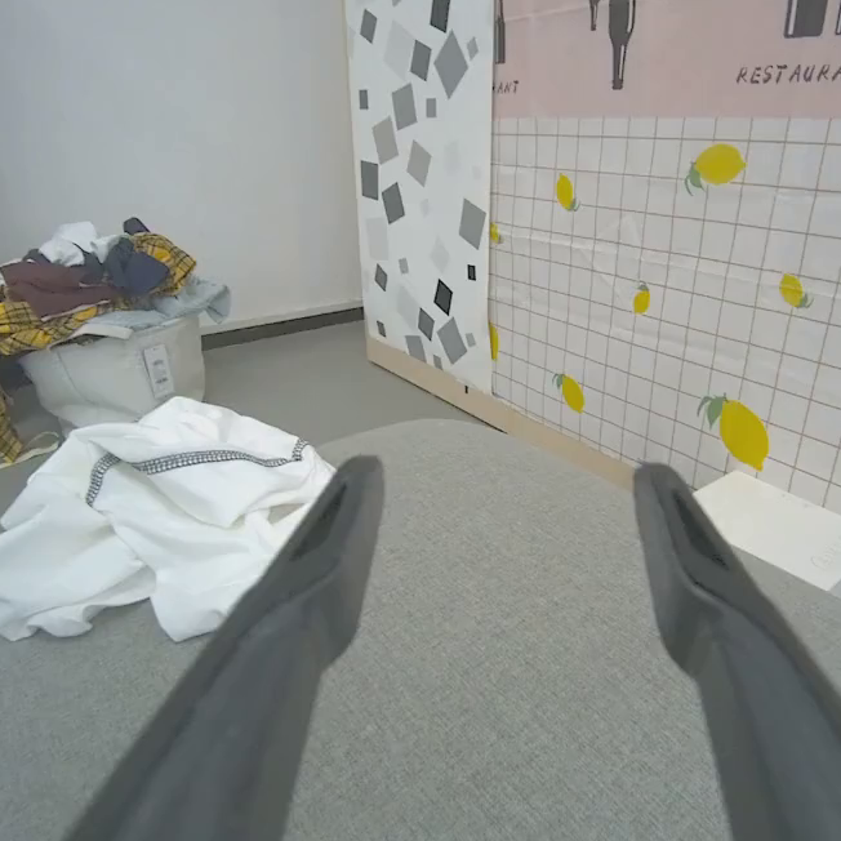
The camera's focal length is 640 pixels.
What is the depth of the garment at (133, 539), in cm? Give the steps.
Real size ≈ 17.0 cm
Edge pixels: (47, 631), (250, 417)
Apparent size = √((250 - 47)² + (631 - 417)²) = 295 px
Depth = focal length · real size / apparent size = 640 · 17.0 / 295 = 36.9 cm
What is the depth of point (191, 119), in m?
1.720
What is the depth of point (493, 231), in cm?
124.4
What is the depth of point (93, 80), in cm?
156.5
